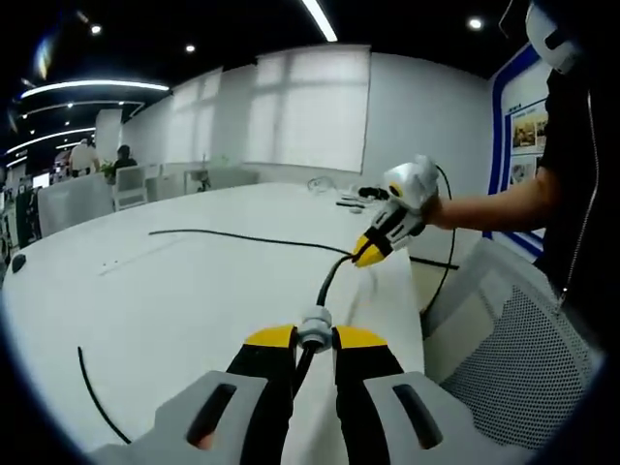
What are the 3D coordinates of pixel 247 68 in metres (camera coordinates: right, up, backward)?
(-1.013, 2.573, -2.263)

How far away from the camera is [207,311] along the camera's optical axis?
25.6 cm

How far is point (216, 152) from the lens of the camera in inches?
110.97

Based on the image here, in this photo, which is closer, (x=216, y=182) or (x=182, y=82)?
(x=216, y=182)

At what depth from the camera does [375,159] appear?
214.3cm

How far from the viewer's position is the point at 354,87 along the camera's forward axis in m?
1.984

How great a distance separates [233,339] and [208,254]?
262 millimetres

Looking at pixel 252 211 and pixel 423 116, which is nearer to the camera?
pixel 252 211

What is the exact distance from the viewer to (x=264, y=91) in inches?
91.13

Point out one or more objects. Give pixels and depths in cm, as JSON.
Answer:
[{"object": "gland", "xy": [314, 325], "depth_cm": 11.4}]

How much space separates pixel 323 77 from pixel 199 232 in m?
2.546

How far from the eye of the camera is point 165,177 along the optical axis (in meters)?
2.650

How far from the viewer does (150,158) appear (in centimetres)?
339.5

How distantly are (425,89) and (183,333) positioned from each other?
9.042 ft

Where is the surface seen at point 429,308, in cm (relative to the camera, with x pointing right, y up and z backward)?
(20.0, -12.6, -29.5)

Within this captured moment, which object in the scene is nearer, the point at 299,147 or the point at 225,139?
the point at 299,147

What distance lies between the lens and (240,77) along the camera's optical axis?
7.682 ft

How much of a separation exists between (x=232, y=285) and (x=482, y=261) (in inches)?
15.72
